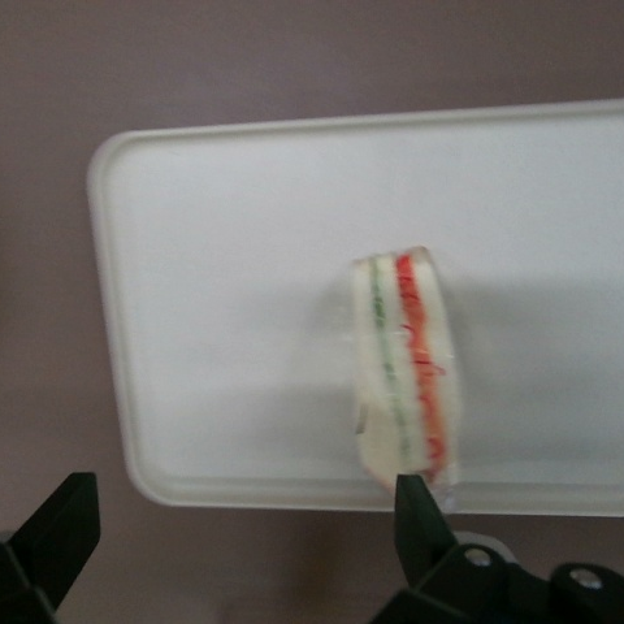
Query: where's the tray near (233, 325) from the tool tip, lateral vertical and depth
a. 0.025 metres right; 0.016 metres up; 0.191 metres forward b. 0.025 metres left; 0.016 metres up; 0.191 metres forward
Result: b
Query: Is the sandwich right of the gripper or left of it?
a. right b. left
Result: a
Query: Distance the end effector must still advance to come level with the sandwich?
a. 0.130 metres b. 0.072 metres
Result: a
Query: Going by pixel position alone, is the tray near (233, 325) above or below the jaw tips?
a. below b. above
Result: b
